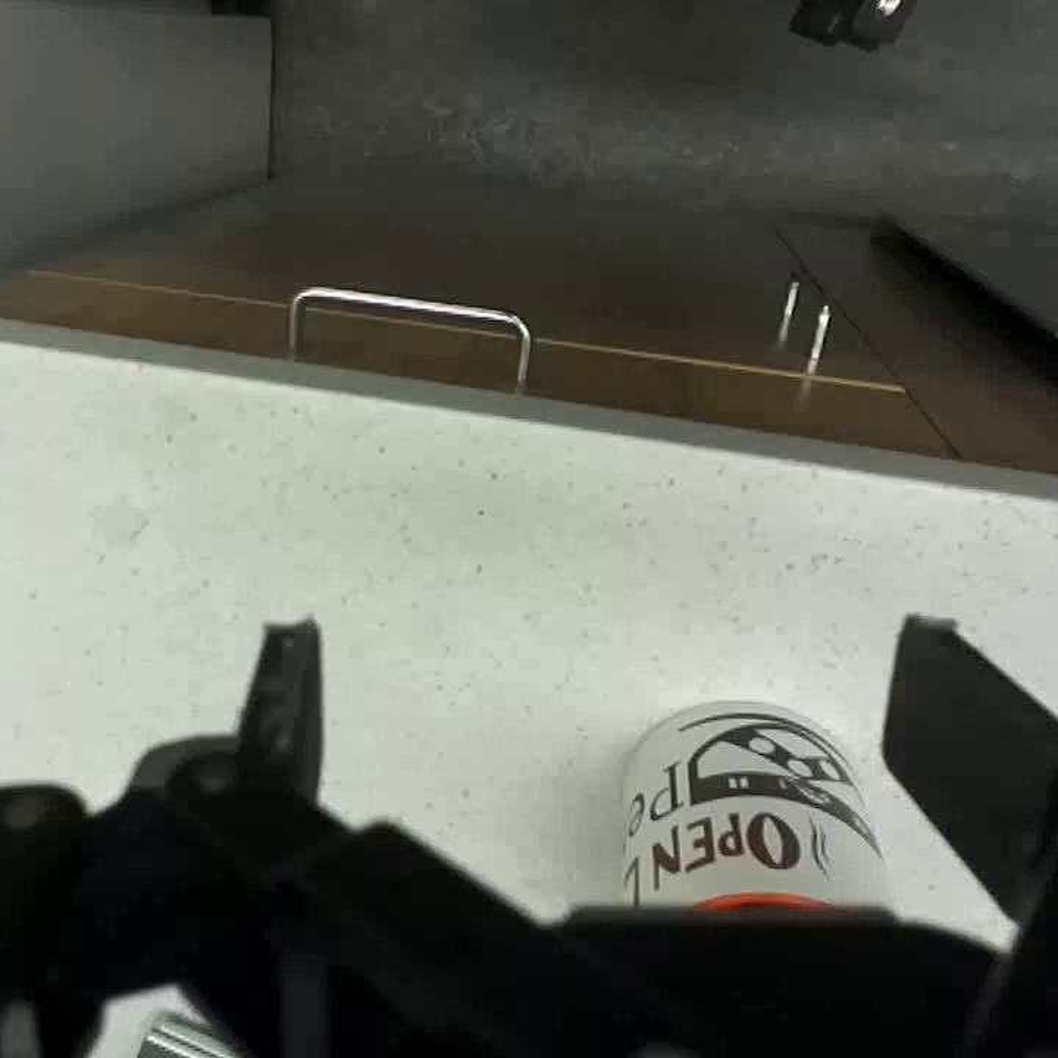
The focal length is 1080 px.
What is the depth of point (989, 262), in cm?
75.4
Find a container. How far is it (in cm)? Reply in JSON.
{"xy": [748, 808], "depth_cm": 32.6}
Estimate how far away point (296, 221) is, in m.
0.777
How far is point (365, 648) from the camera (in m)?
0.403
